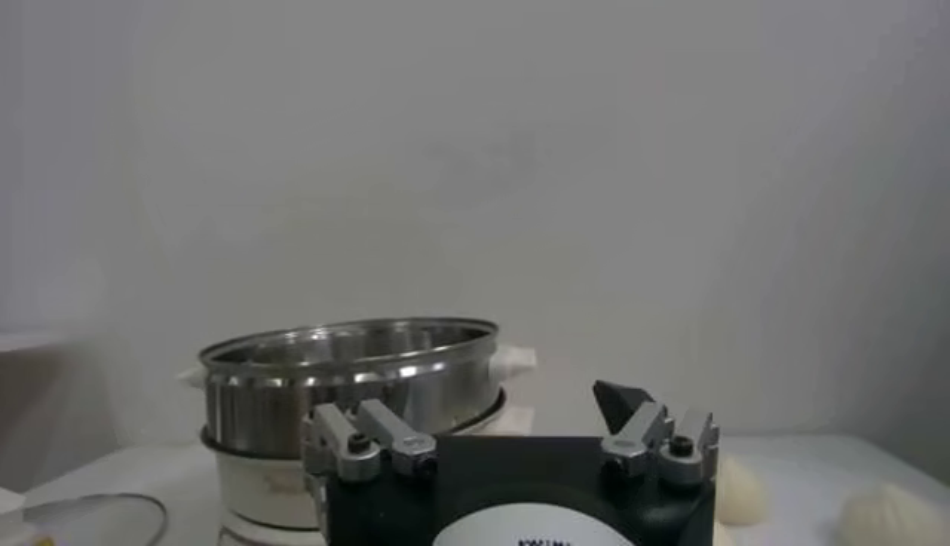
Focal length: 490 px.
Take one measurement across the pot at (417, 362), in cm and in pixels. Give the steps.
Physical size ≈ 29.0 cm
Opposite edges: (207, 407), (533, 357)
Size in pixels = √((533 − 207)² + (407 − 357)²) = 330 px
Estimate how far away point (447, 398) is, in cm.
40.6
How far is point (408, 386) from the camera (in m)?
0.384
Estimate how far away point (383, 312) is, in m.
0.799
